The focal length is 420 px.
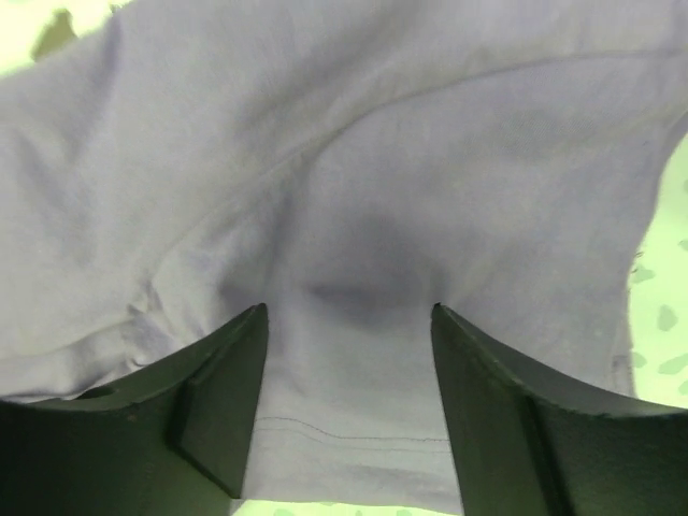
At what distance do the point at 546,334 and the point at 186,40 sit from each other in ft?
0.581

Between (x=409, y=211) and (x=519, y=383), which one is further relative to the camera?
(x=409, y=211)

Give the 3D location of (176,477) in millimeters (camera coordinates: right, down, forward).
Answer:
(-31, 37, 73)

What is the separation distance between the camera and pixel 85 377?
7.86 inches

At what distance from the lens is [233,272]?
17.0 cm

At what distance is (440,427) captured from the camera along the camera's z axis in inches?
7.54

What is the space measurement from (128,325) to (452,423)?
14.7 cm

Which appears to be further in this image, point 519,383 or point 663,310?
point 663,310

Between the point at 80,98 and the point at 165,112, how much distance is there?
3.3cm

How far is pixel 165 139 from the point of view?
0.524 ft

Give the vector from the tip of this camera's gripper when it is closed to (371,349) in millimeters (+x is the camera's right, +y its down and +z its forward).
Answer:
(9, 19, 33)

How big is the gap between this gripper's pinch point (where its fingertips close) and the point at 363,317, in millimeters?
30

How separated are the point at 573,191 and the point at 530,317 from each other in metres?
0.053

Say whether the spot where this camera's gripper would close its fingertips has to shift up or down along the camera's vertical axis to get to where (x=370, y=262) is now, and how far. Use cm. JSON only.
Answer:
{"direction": "up", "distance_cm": 1.9}

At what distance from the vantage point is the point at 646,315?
17.0 centimetres

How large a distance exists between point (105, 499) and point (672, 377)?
211 mm

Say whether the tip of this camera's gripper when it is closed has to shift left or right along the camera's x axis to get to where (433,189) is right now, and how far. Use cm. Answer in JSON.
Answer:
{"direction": "right", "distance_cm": 3.2}

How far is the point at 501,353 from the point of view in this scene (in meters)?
0.098

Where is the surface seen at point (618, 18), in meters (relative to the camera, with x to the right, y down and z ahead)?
(0.084, -0.078, 0.133)

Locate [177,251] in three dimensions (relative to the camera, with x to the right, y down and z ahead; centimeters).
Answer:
(-7.2, -0.6, 17.4)

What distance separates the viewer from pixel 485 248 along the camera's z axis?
16.5cm

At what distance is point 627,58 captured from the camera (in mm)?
137

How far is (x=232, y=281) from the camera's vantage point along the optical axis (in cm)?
17.1

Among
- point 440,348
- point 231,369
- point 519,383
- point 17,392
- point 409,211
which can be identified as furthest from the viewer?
point 17,392

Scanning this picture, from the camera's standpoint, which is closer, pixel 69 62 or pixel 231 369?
pixel 231 369

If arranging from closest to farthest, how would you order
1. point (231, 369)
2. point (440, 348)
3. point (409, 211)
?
point (231, 369) → point (440, 348) → point (409, 211)

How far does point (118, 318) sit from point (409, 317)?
5.04 inches
